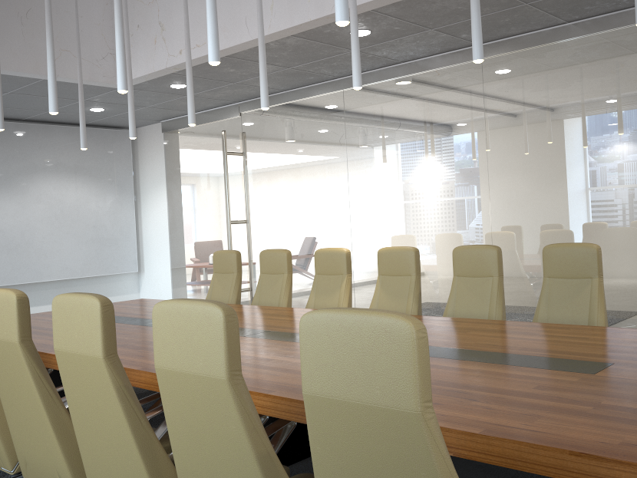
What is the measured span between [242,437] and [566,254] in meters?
3.43

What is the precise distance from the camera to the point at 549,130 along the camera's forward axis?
689 cm

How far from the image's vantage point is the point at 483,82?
735 centimetres

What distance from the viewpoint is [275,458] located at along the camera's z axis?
2.41 metres

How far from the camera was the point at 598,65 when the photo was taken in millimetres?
6512

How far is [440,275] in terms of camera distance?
310 inches

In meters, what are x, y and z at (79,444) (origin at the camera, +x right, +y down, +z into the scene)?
(-1.14, 0.98, 3.30)

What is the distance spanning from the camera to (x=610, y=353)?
11.6 ft

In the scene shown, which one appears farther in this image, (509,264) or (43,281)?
(43,281)

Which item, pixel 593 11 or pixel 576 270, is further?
pixel 593 11

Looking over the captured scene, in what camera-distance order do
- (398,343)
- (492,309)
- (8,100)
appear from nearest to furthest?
(398,343)
(492,309)
(8,100)

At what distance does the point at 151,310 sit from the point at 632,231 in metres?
4.67

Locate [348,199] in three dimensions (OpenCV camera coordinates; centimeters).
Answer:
(39, -52, 875)

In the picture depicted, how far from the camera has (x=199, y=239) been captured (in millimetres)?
10899

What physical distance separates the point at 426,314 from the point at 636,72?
137 inches

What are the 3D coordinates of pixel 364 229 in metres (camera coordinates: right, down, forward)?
(0.58, -0.13, 8.60)

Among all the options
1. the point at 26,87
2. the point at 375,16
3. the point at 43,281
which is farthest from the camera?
the point at 43,281

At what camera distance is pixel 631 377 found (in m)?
3.03

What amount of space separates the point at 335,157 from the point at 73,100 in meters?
3.69

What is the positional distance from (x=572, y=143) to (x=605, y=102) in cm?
50

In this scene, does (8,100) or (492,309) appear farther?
(8,100)

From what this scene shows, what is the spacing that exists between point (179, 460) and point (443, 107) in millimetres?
5884

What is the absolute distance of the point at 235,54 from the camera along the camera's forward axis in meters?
7.21
